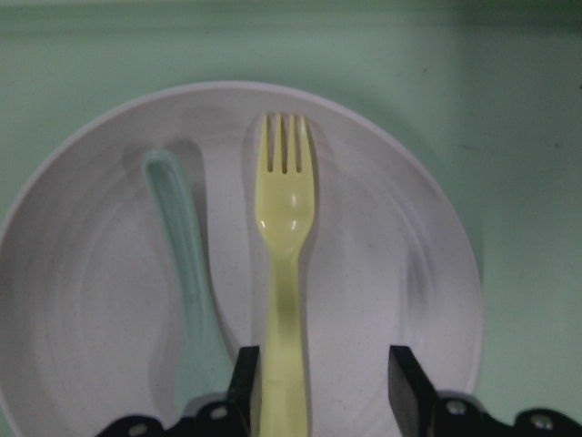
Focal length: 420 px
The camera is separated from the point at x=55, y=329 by 184 millimeters.
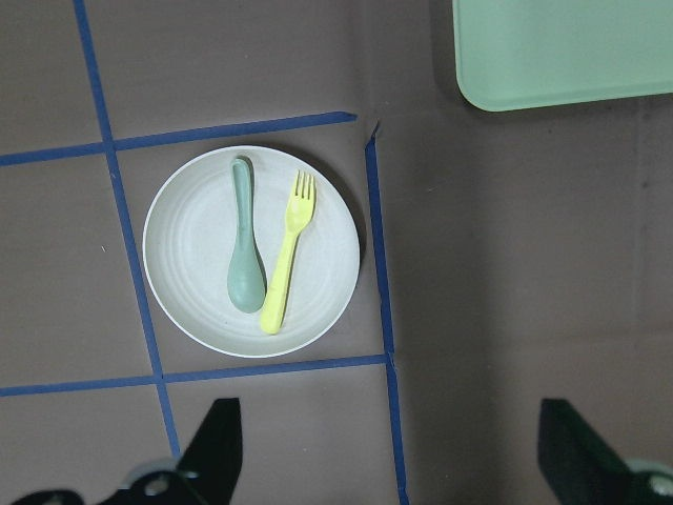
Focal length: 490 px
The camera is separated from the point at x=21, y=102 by 451 millimeters.
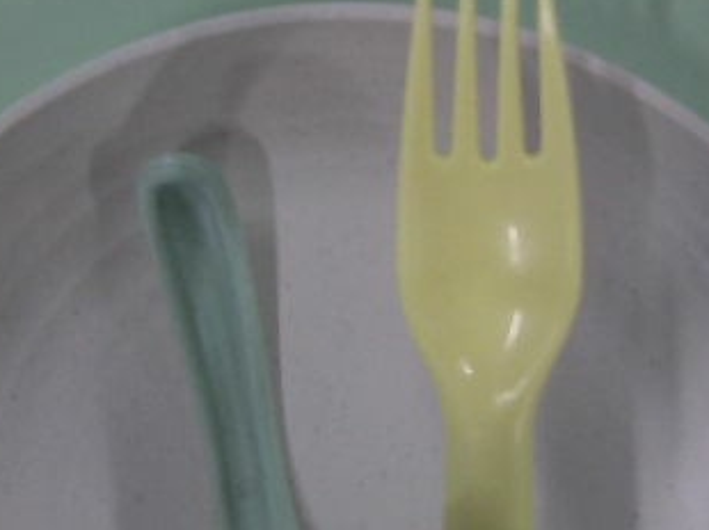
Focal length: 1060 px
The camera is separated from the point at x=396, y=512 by 208 millimeters.
